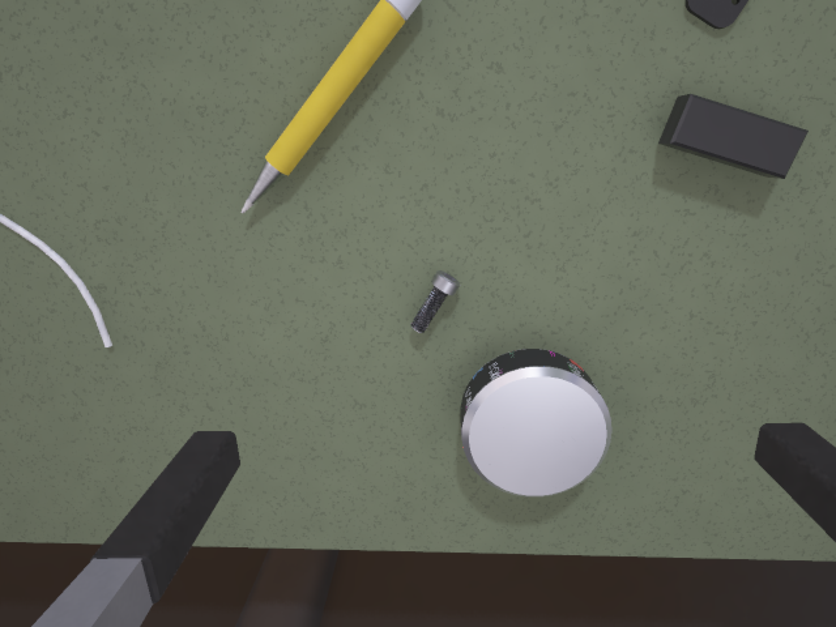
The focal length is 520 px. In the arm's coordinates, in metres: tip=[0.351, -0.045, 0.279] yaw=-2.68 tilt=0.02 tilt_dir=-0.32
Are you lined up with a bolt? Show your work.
Bolt: at (435, 299)
Where the gripper would land: (462, 254)
Offset right in the image ≈ -0.016 m
Offset up in the image ≈ -0.023 m
Image right, in the arm's axes = (cos(yaw), sin(yaw)) = (cos(-2.68), sin(-2.68)) = (-0.895, -0.445)
Image up, in the arm's axes = (-sin(yaw), cos(yaw)) = (0.445, -0.895)
Move = offset right * image right + offset up * image up = -0.016 * (-0.895, -0.445) + (-0.023) * (0.445, -0.895) = (0.004, 0.028) m
New position = tip + move = (0.351, -0.045) + (0.004, 0.028) = (0.355, -0.017) m
Length of the move = sqrt(0.004^2 + 0.028^2) = 0.028 m
Lined up (within 0.02 m)? 0.028 >= 0.02, so no
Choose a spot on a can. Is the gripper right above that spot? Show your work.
Can: at (533, 423)
Where the gripper would land: (462, 254)
Offset right in the image ≈ 0.038 m
Offset up in the image ≈ -0.090 m
Image right, in the arm's axes = (cos(yaw), sin(yaw)) = (cos(-2.68), sin(-2.68)) = (-0.895, -0.445)
Image up, in the arm's axes = (-sin(yaw), cos(yaw)) = (0.445, -0.895)
Move = offset right * image right + offset up * image up = 0.038 * (-0.895, -0.445) + (-0.090) * (0.445, -0.895) = (-0.074, 0.064) m
New position = tip + move = (0.351, -0.045) + (-0.074, 0.064) = (0.277, 0.019) m
Length of the move = sqrt((-0.074)^2 + 0.064^2) = 0.098 m
Lined up (within 0.02 m)? 0.098 >= 0.02, so no
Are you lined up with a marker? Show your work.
Marker: at (332, 93)
Where the gripper would land: (462, 254)
Offset right in the image ≈ -0.065 m
Offset up in the image ≈ 0.088 m
Image right, in the arm's axes = (cos(yaw), sin(yaw)) = (cos(-2.68), sin(-2.68)) = (-0.895, -0.445)
Image up, in the arm's axes = (-sin(yaw), cos(yaw)) = (0.445, -0.895)
Move = offset right * image right + offset up * image up = -0.065 * (-0.895, -0.445) + 0.088 * (0.445, -0.895) = (0.097, -0.050) m
New position = tip + move = (0.351, -0.045) + (0.097, -0.050) = (0.448, -0.095) m
Length of the move = sqrt(0.097^2 + (-0.050)^2) = 0.109 m
Lined up (within 0.02 m)? 0.109 >= 0.02, so no
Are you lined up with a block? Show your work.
Block: at (732, 136)
Where the gripper would land: (462, 254)
Offset right in the image ≈ 0.132 m
Offset up in the image ≈ 0.059 m
Image right, in the arm's axes = (cos(yaw), sin(yaw)) = (cos(-2.68), sin(-2.68)) = (-0.895, -0.445)
Image up, in the arm's axes = (-sin(yaw), cos(yaw)) = (0.445, -0.895)
Move = offset right * image right + offset up * image up = 0.132 * (-0.895, -0.445) + 0.059 * (0.445, -0.895) = (-0.092, -0.112) m
New position = tip + move = (0.351, -0.045) + (-0.092, -0.112) = (0.259, -0.157) m
Length of the move = sqrt((-0.092)^2 + (-0.112)^2) = 0.145 m
Lined up (within 0.02 m)? 0.145 >= 0.02, so no
